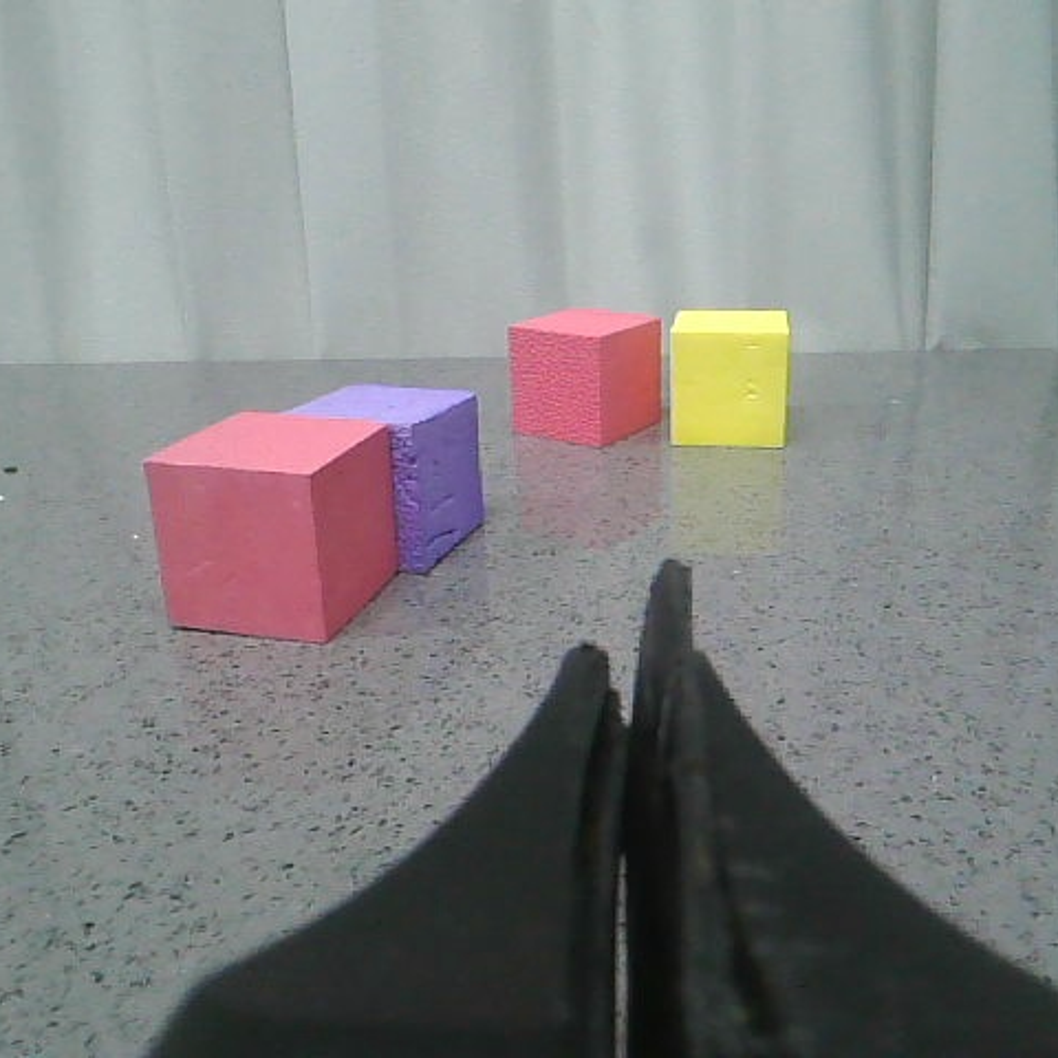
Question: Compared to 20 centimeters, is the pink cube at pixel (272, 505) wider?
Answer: No

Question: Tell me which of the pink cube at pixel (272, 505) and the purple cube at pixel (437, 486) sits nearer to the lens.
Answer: pink cube

